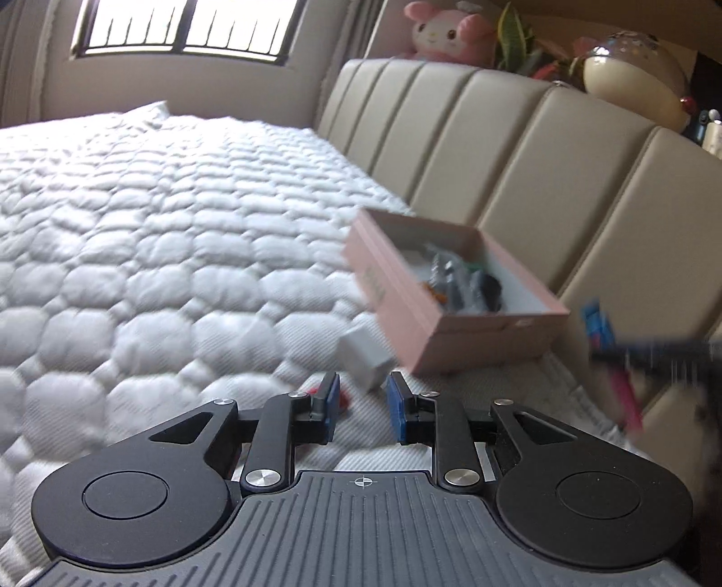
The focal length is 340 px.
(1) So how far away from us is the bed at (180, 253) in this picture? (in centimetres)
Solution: 33 cm
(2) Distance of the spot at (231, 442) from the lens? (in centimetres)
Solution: 8 cm
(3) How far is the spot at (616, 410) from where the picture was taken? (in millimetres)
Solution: 298 mm
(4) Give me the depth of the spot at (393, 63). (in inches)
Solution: 31 in
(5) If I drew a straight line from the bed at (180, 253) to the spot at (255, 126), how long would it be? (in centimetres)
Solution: 91 cm
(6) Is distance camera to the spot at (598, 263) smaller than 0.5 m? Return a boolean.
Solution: True
